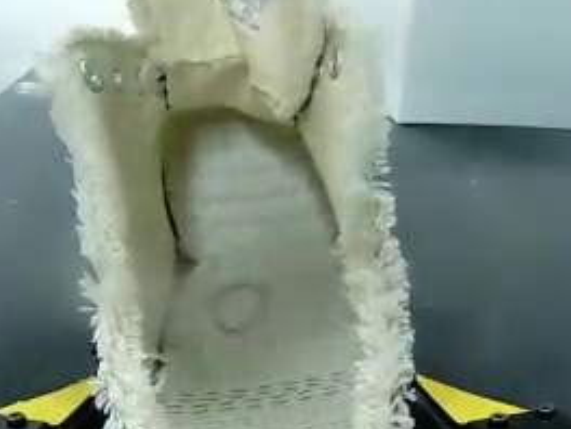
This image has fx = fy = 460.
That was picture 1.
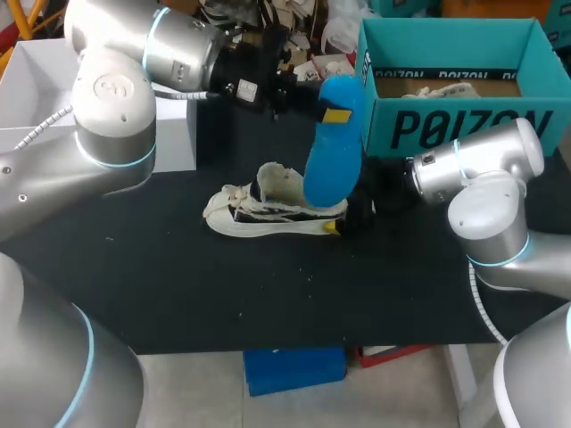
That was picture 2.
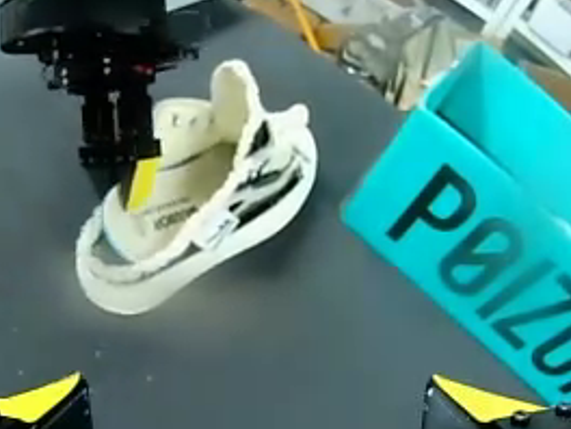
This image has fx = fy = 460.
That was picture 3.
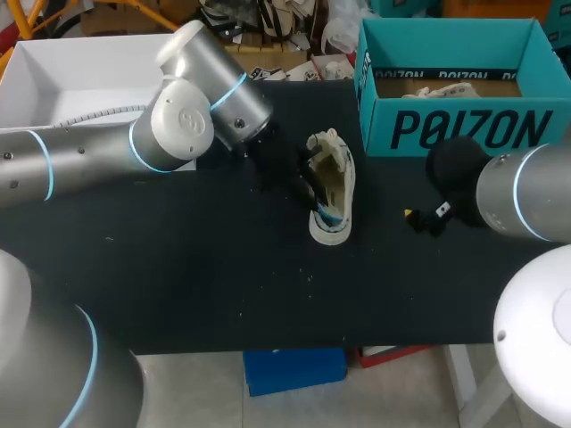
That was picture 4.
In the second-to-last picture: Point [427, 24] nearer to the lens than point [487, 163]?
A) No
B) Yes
A
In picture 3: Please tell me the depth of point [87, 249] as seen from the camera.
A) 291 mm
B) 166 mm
A
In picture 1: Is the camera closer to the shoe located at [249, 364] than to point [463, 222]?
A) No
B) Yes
B
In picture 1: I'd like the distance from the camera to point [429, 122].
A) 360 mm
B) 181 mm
A
